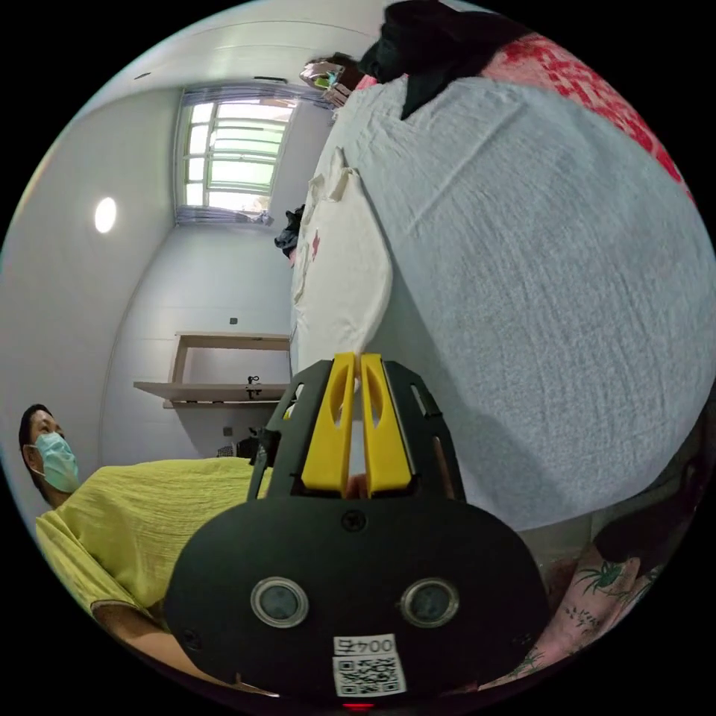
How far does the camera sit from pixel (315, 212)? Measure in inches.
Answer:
~29.1 inches.
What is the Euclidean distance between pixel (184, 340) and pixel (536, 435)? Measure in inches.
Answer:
~159.7 inches.
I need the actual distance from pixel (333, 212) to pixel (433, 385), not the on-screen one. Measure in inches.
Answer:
~23.2 inches.
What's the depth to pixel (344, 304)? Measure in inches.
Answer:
~16.8 inches.
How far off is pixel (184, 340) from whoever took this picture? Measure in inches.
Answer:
~108.4 inches.
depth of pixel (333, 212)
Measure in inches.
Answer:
~20.7 inches.
